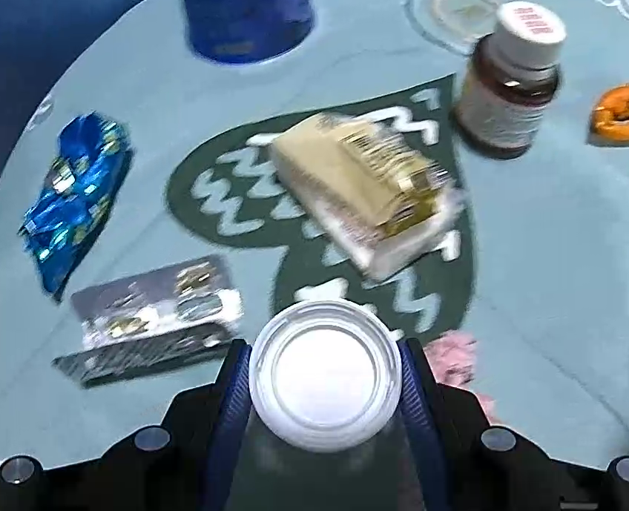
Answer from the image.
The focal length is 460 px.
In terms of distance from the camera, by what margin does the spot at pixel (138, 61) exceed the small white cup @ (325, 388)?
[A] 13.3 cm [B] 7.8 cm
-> A
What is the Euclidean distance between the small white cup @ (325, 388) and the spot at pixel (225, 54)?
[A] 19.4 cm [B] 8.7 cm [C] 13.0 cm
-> A
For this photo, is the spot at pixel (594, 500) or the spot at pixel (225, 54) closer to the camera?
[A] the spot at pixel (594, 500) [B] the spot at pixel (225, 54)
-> A
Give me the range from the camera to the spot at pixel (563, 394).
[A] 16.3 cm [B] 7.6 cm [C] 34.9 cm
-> A
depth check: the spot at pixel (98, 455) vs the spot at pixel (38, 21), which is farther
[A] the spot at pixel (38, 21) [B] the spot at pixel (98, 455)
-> A
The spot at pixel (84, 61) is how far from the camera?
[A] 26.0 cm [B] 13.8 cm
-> A
